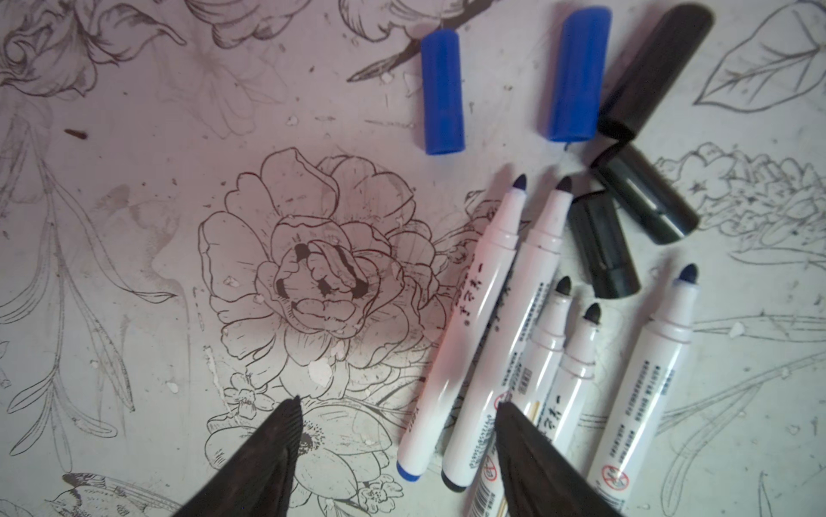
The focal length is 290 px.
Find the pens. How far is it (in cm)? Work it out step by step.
Pixel: (473, 304)
Endpoints: (405, 479), (524, 176)
Size in the image = √((524 − 405)² + (479 − 176)²) = 326 px
True size ≈ 13.0 cm
Distance from the camera = focal length × true size / size in the image = 290 × 13.0 / 326 = 11.6 cm
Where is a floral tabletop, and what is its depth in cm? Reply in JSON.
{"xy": [134, 224], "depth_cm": 13.1}
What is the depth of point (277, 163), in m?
0.117
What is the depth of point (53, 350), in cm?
15.2
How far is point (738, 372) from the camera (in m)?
0.111
